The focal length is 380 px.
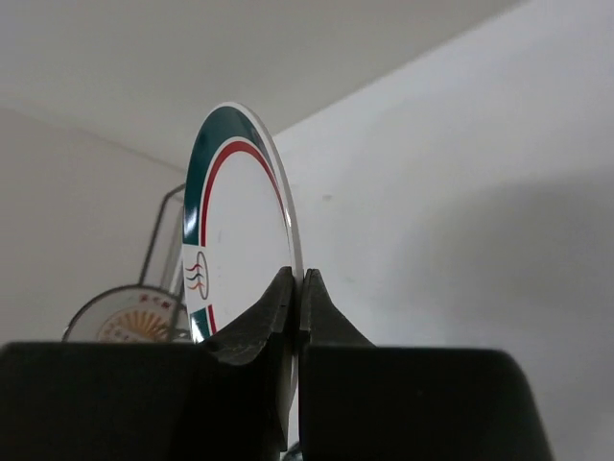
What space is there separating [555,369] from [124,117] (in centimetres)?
73.5

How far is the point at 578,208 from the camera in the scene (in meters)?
0.23

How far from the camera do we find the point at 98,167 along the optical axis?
0.85 metres

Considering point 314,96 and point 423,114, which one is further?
point 314,96

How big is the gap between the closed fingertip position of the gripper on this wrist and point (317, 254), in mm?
296

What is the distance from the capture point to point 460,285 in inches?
11.05

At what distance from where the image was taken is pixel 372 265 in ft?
1.19

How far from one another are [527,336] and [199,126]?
1.991 ft

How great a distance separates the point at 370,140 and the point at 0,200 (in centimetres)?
76.3

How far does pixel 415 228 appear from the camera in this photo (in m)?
0.33

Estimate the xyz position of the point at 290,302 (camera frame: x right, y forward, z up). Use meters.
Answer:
(-0.007, 0.106, -0.021)

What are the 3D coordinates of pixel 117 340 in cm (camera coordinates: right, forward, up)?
(-31.5, 59.4, -17.9)

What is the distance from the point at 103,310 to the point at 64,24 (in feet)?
1.31

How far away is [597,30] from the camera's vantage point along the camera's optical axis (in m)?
0.25

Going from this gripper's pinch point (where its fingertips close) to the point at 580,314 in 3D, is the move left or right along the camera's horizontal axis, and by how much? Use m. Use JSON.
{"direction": "right", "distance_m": 0.157}

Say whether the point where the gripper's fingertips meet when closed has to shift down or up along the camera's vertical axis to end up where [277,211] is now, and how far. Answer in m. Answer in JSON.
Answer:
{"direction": "up", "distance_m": 0.027}

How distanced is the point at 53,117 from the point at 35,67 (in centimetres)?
21.7

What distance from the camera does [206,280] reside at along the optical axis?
0.849 feet

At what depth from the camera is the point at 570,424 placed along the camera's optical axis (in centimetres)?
20.3

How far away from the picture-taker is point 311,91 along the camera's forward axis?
1.639 ft

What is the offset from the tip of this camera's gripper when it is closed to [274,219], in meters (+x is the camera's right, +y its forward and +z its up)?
(-0.014, 0.039, 0.023)

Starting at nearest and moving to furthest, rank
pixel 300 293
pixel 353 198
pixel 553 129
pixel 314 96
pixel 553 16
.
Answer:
1. pixel 300 293
2. pixel 553 129
3. pixel 553 16
4. pixel 353 198
5. pixel 314 96

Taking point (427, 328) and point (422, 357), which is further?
point (427, 328)

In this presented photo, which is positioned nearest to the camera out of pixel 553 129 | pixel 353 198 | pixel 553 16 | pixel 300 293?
pixel 300 293

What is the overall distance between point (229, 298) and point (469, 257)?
176 millimetres

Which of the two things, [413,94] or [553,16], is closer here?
[553,16]

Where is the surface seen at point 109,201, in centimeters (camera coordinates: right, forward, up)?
(-47.2, 85.9, 6.1)
